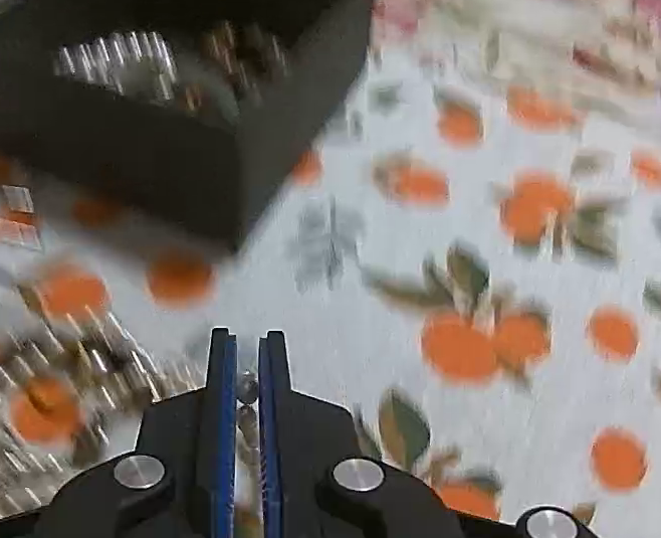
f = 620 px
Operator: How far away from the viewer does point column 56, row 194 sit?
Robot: It's roughly 21.6 centimeters from the lens.
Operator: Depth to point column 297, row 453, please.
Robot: Approximately 9.1 centimeters.
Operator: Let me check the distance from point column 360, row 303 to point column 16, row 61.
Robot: About 14.0 centimeters.
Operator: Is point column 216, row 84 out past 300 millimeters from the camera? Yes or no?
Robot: no
